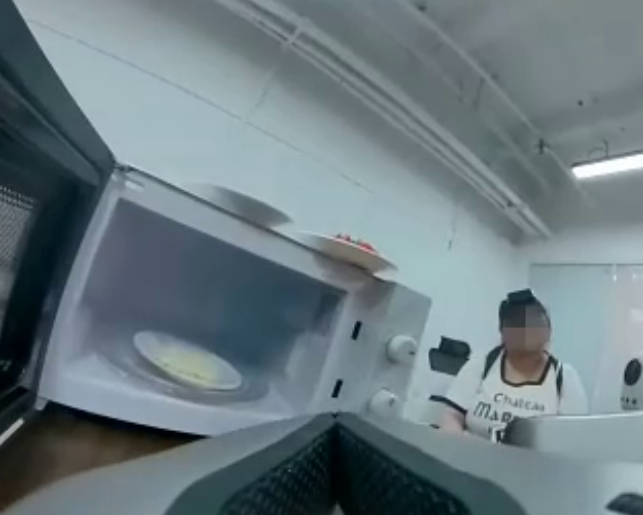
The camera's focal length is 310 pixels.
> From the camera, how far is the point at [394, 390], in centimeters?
Its depth is about 38.3 cm.
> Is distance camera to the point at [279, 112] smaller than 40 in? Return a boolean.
false
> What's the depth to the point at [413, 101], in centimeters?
It's about 232.7 cm away.
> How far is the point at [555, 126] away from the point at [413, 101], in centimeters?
It's about 193.8 cm.
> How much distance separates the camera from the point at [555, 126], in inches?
The point at [555, 126] sits about 110.4 in away.
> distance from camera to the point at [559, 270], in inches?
The point at [559, 270] sits about 125.0 in away.
